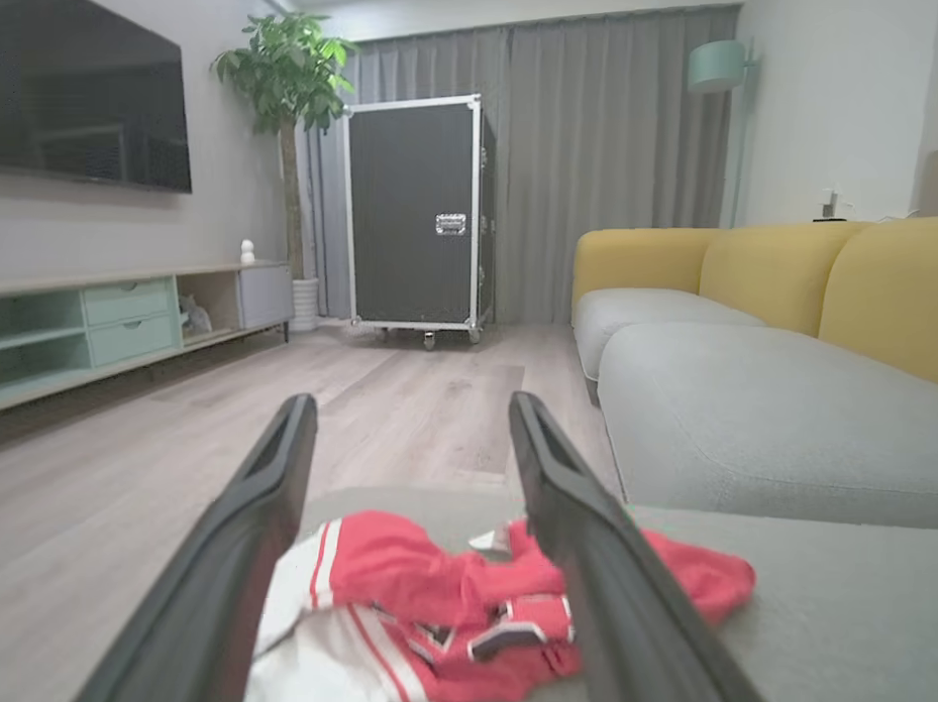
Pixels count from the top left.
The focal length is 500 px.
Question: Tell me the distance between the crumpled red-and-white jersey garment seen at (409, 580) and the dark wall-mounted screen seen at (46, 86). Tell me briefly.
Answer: ~7.5 ft

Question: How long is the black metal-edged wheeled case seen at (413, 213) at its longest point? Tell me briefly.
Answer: Approximately 3.8 ft.

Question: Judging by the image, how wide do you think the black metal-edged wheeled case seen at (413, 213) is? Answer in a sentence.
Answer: My estimate is 2.3 ft.

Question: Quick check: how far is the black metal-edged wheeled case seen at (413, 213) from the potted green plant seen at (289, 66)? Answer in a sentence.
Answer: The distance is about 4.0 ft.

